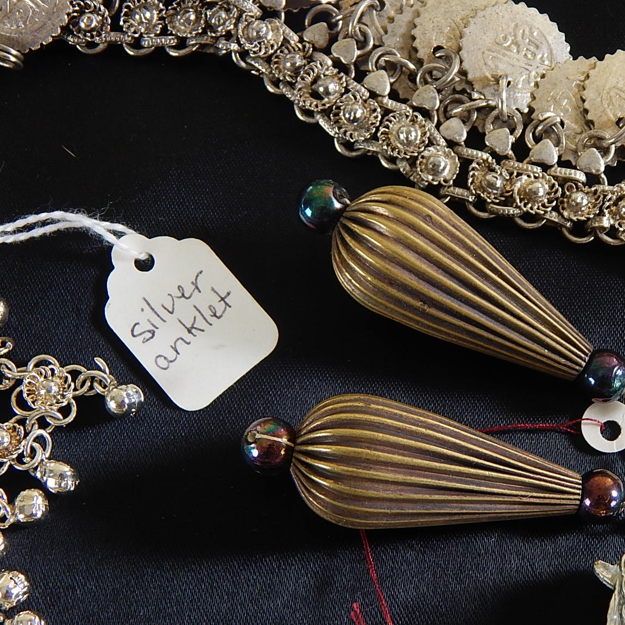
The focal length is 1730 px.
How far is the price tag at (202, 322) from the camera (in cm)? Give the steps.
Edges: (120, 238), (239, 379)
Actual size ≈ 2.8 cm
Size in pixels = √((239 − 120)² + (379 − 238)²) = 185 px
Distance from the camera = focal length × actual size / size in pixels = 1730 × 2.8 / 185 = 26.2 cm
